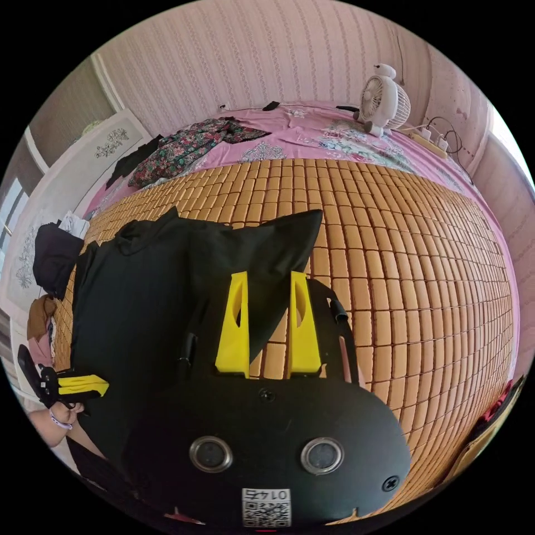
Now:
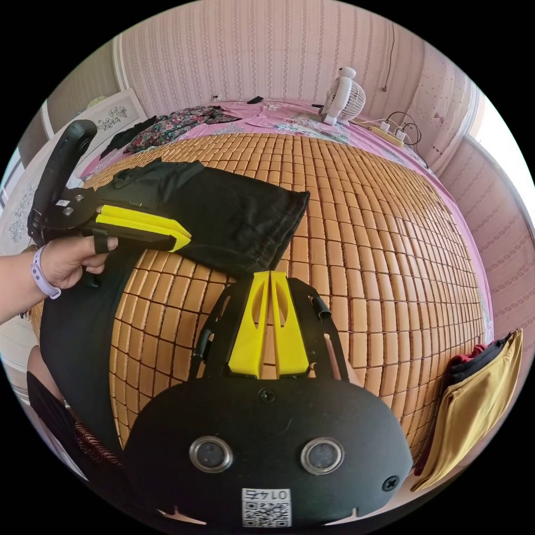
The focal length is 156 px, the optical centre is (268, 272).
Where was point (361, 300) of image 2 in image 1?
[442, 417]
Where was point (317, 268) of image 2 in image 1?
[422, 407]
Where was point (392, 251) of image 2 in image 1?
[473, 352]
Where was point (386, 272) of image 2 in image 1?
[464, 381]
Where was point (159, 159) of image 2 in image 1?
[173, 210]
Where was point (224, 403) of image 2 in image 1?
on the gripper
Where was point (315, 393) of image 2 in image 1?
on the gripper
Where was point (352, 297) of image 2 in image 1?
[437, 418]
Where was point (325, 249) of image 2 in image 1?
[431, 382]
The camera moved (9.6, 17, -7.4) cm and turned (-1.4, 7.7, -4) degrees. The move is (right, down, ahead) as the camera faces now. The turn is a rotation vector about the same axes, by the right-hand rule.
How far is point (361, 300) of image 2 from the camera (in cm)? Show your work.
In image 1: (442, 417)
Lens distortion: too large to triangulate
Depth by eye ≈ 16.1 cm
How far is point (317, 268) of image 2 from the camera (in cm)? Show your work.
In image 1: (422, 407)
Lens distortion: too large to triangulate
Depth by eye ≈ 17.8 cm
